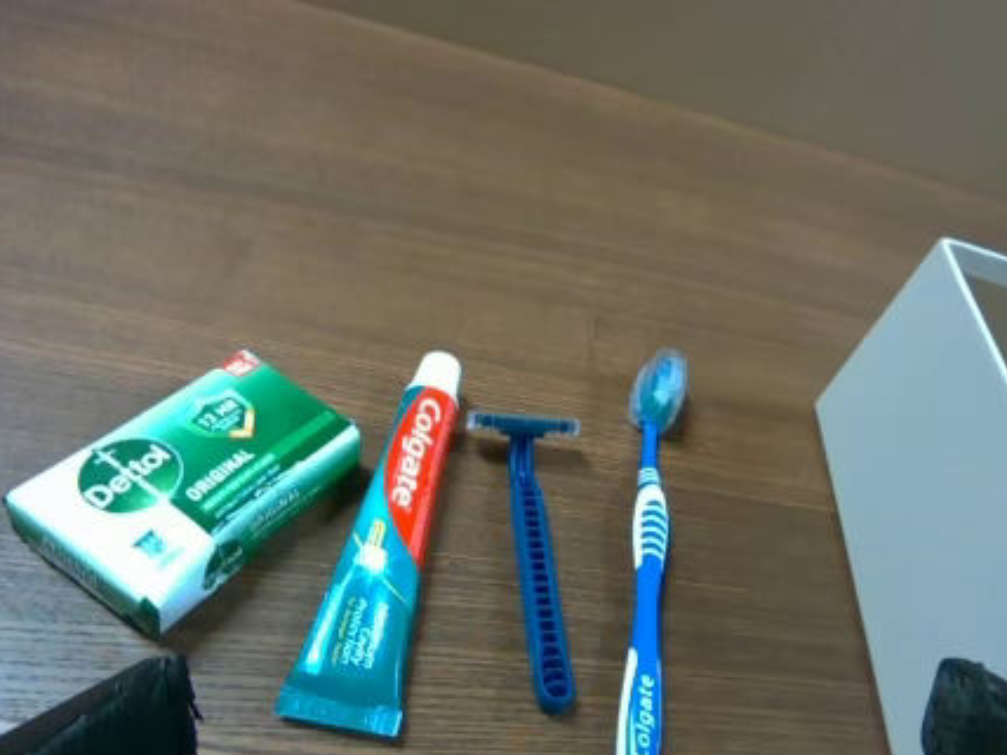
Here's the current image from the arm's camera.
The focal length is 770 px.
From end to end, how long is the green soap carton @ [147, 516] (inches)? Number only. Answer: 3.4
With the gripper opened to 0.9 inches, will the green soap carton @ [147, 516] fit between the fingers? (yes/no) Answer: no
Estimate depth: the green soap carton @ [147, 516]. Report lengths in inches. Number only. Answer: 8.4
